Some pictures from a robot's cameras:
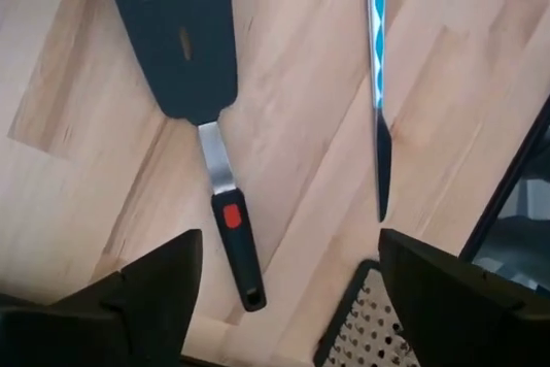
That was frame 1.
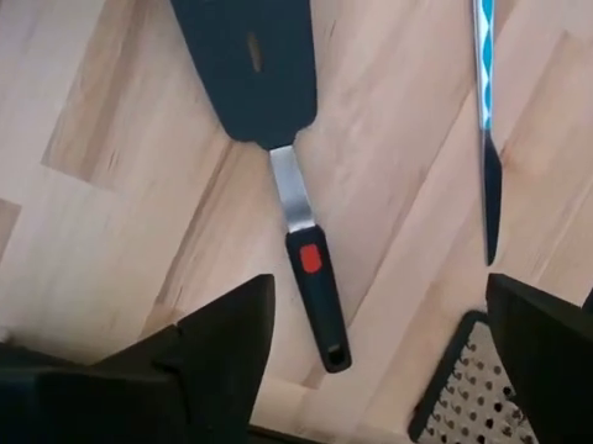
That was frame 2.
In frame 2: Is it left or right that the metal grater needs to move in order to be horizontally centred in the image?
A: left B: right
A: left
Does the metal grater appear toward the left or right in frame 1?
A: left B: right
B: right
